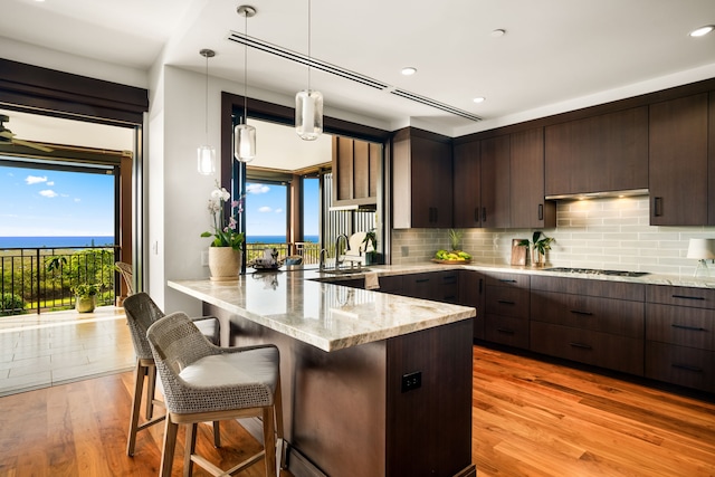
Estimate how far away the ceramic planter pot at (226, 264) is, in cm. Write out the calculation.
Edges: (224, 246), (224, 281)
Physical size ≈ 25.3 cm
Size in the image = 281 - 246 = 35 px
Focal length ≈ 390 px
Depth = focal length * physical size / size in the image = 390 * 25.3 / 35 = 281.9 cm
